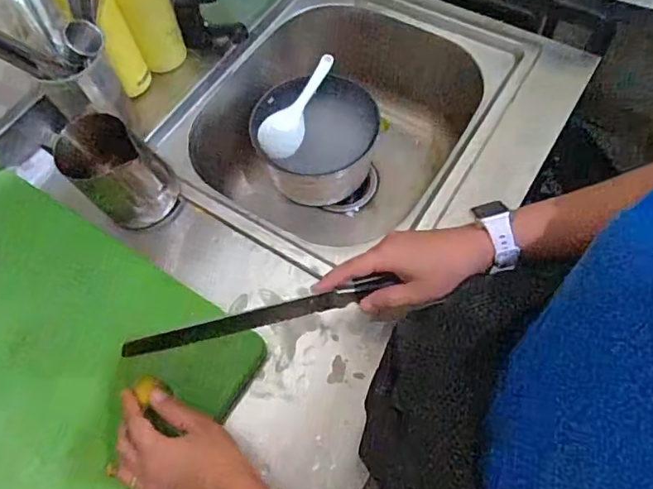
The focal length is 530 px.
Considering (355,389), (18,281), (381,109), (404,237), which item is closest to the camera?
(404,237)

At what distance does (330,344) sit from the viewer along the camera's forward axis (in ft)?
1.67

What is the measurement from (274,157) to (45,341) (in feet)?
1.16

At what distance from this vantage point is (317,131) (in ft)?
2.35

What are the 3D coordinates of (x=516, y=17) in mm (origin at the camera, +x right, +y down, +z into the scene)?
(242, -289, 663)

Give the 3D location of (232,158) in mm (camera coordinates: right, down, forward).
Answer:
(-142, -130, 784)

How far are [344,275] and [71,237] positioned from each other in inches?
11.76

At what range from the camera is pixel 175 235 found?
0.57 meters

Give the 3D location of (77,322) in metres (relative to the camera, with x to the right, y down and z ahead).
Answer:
(-0.241, 0.075, 0.510)

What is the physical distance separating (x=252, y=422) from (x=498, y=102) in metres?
0.44

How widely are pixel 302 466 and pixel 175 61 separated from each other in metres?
0.51

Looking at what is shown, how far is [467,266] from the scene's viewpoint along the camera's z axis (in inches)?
16.90

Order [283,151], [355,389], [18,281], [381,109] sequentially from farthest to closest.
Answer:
[381,109], [283,151], [18,281], [355,389]

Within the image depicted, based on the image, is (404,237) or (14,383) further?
(14,383)

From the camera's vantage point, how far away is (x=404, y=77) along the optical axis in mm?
765

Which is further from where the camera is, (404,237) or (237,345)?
(237,345)

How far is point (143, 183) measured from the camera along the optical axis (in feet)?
1.71

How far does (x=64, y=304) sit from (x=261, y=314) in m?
0.20

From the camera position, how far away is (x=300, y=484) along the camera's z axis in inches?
18.26

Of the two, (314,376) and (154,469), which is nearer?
(154,469)

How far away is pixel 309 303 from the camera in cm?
47.6

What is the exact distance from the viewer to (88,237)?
0.55 m

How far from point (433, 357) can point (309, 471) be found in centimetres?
16.0
